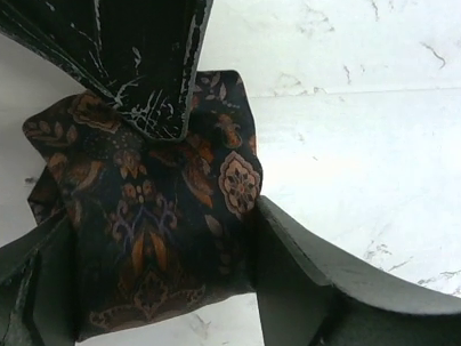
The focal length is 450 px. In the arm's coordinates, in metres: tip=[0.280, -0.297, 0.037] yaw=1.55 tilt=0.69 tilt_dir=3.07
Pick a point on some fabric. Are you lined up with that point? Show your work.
Fabric: at (161, 211)
Where the gripper would land if lowered straight down: (169, 207)
Gap right in the image ≈ -0.003 m
Gap up in the image ≈ 0.007 m
Image right, in the arm's axes = (cos(yaw), sin(yaw)) = (cos(1.55), sin(1.55)) = (0.021, 1.000)
Image up, in the arm's axes = (-sin(yaw), cos(yaw)) = (-1.000, 0.021)
Move = gap right * image right + gap up * image up = -0.003 * (0.021, 1.000) + 0.007 * (-1.000, 0.021) = (-0.007, -0.003) m
New position = tip + move = (0.280, -0.297) + (-0.007, -0.003) = (0.273, -0.300) m
Length of the move = sqrt((-0.007)^2 + (-0.003)^2) = 0.008 m
Lined up (within 0.02 m)? 0.008 < 0.02, so yes
